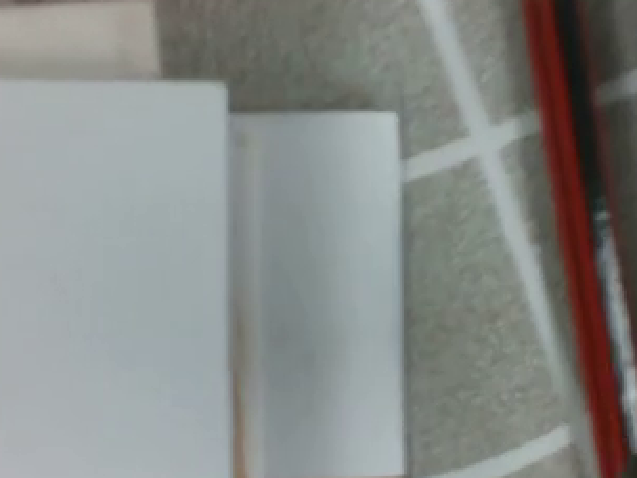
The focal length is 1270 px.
The range from the camera to the spot at [564, 177] is 154mm.
The range from the camera to the spot at [204, 198] is 136mm.
The range from the camera to the spot at [323, 11] is 155mm.
The range from the camera to the spot at [154, 439] is 138mm.
The range from the camera to the spot at [550, 372] is 159mm.
